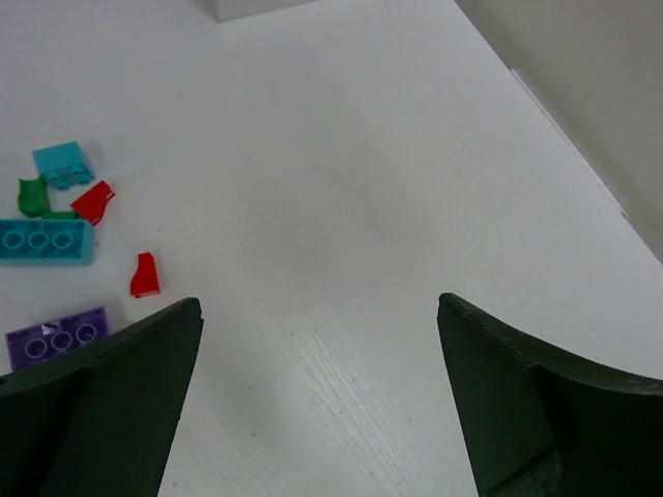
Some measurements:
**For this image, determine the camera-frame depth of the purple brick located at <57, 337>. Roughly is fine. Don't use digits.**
eleven inches

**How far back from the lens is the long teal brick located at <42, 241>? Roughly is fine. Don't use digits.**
twelve inches

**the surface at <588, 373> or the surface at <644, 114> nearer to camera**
the surface at <588, 373>

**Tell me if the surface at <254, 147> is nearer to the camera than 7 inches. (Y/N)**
N

